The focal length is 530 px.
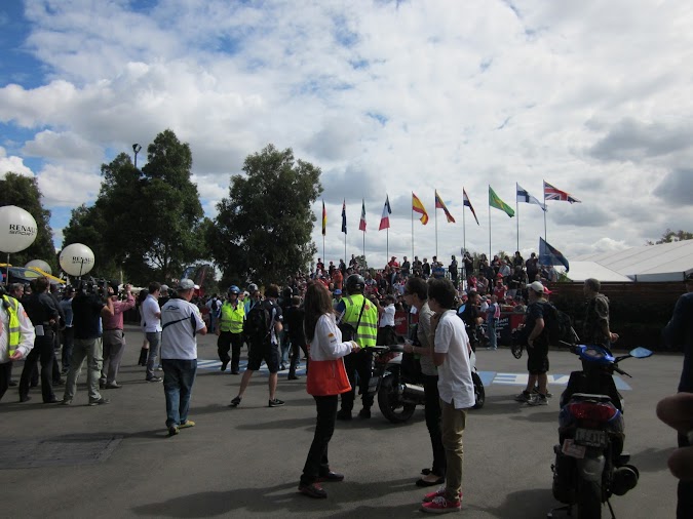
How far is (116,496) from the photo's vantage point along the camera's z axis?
4684 millimetres

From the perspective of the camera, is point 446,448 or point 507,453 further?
point 507,453

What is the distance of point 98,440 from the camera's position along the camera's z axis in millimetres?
6512

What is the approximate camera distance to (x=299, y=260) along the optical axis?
37.3 metres

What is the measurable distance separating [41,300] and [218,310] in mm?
14587

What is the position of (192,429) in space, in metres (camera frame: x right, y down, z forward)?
(-2.05, 2.27, 7.04)

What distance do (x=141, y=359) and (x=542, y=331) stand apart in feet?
31.2

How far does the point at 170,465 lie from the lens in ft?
18.3

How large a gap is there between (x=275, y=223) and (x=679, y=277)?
24137mm

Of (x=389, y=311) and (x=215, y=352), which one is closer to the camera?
(x=389, y=311)

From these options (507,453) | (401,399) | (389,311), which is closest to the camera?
(507,453)

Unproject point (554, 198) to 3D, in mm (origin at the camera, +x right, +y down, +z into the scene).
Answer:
(10117, -2965, 25609)

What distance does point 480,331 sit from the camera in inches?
711

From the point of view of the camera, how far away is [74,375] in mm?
8539

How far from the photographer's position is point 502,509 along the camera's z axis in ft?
14.3

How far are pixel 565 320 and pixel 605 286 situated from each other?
13.2 meters

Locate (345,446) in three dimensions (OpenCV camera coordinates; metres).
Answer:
(-0.01, 2.20, 6.19)

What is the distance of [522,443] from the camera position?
6.23m

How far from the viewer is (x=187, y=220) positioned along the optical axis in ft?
122

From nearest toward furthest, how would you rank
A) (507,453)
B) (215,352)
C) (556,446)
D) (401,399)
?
1. (556,446)
2. (507,453)
3. (401,399)
4. (215,352)

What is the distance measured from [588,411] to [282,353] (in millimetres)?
9526

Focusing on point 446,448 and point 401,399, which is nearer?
point 446,448

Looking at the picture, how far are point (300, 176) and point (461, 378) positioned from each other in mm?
34224
